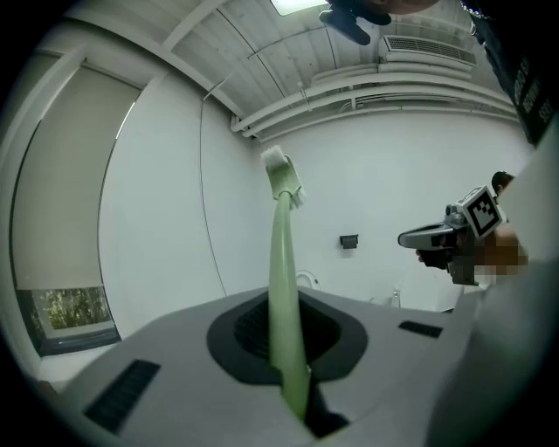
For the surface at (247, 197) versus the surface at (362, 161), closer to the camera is the surface at (362, 161).
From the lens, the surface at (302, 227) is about 4.9 feet away.
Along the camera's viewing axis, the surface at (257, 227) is 5.6 feet out.
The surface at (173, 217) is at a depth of 2.6 feet.
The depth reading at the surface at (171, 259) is 2.4 feet.
